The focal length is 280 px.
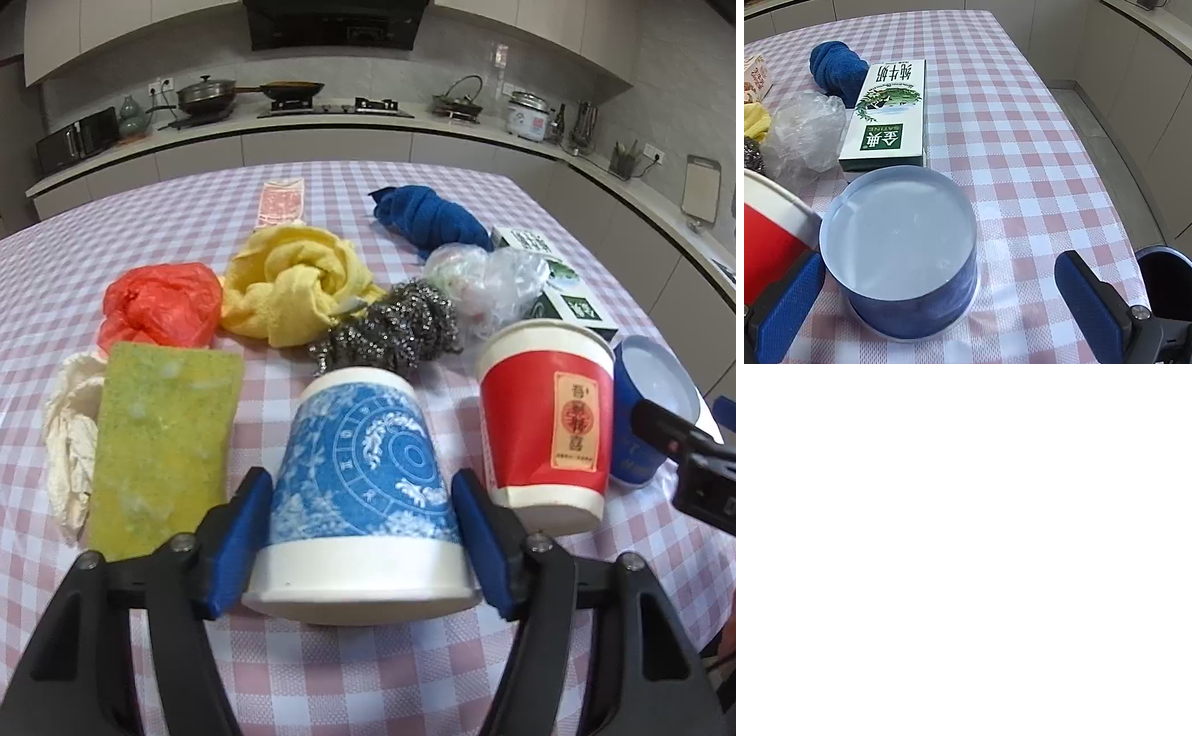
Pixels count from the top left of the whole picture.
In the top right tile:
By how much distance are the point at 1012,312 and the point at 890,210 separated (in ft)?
0.28

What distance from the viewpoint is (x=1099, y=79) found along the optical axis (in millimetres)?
1570

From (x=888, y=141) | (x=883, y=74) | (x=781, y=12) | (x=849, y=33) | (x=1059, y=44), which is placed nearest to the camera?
(x=888, y=141)

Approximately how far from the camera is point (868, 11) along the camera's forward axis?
128.3cm

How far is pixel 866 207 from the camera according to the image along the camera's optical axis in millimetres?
117

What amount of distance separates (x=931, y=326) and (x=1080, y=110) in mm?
1931

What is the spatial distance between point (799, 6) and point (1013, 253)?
1768mm

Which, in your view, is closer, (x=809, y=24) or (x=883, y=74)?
(x=883, y=74)

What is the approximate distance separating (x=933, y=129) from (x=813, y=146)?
0.10 m

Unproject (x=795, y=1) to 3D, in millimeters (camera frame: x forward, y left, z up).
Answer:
(1120, 1005, 1090)

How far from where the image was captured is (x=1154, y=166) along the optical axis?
1207 mm

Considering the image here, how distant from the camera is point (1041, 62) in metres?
1.74

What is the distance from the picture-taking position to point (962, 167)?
20.2cm

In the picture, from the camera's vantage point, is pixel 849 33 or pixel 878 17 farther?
pixel 878 17

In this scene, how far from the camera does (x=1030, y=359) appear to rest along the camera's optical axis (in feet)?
0.40

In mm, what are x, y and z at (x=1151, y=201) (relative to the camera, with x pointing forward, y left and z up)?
(1249, -1008, -109)

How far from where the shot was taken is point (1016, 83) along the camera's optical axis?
28.8 centimetres

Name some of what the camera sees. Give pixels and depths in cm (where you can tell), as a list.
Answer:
- tub [901,254]: 10.4 cm
- red cup [754,245]: 9.2 cm
- dark bin [1173,286]
